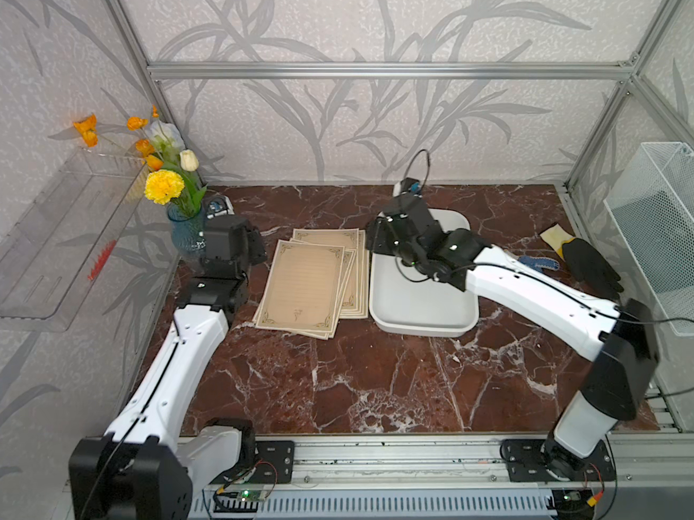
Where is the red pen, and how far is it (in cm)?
(101, 260), 67.1 cm
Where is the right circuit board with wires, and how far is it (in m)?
(574, 508), 0.733 m
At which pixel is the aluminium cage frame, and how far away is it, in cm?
(629, 73), 95.7 cm
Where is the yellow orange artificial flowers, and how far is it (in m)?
(170, 180), 0.789 m
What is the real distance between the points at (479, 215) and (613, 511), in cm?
70.9
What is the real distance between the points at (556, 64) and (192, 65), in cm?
90.3
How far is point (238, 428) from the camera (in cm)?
65.4
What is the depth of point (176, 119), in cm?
106.4
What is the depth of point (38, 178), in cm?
67.8
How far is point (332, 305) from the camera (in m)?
0.96
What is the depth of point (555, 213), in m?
1.16
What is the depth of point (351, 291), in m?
0.99
